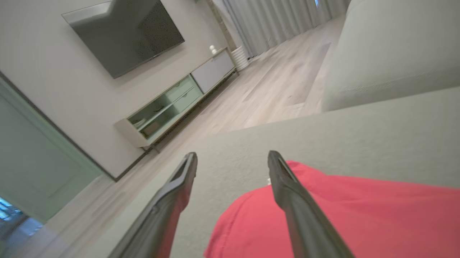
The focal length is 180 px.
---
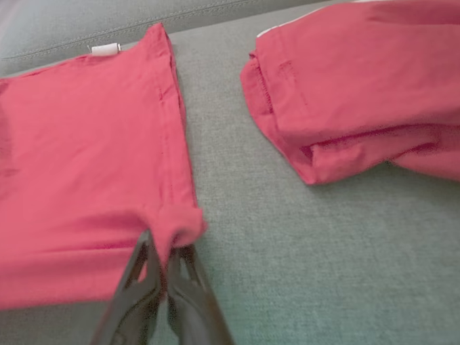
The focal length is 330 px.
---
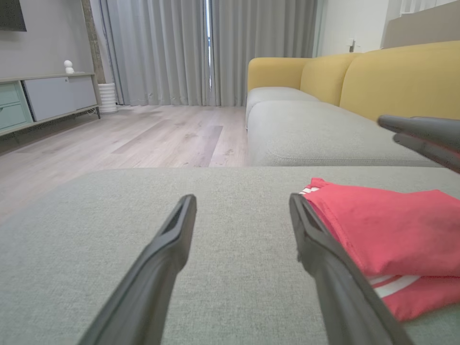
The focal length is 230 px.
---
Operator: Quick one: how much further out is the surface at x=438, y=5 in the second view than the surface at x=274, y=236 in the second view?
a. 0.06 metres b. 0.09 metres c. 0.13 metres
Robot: a
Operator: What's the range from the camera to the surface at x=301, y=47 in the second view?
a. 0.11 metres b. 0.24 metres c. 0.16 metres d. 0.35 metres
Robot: b
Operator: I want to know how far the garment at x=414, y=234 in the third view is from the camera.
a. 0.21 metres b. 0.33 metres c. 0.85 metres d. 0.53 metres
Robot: a
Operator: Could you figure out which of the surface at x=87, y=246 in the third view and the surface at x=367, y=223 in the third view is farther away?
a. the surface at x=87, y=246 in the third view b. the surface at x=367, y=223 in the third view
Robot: a
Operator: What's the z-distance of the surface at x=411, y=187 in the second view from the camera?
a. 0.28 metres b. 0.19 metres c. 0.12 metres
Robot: b
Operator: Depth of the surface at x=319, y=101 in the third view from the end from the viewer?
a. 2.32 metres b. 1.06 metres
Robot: b
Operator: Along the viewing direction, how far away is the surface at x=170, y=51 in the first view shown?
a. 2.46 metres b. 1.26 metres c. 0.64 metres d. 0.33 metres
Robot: a
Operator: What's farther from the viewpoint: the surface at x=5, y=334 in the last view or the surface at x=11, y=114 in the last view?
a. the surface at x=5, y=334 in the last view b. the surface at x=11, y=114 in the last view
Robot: b
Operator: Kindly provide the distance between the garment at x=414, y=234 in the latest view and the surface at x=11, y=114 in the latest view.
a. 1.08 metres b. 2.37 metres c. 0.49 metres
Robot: b
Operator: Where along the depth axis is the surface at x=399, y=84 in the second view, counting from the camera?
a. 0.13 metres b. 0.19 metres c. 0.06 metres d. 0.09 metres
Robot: b
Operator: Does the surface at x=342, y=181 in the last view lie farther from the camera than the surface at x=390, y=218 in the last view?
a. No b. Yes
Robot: b
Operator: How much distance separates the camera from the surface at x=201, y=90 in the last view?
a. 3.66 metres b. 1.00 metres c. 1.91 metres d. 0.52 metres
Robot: a
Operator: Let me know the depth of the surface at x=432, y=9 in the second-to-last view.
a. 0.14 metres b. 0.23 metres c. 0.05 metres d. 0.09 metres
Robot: b
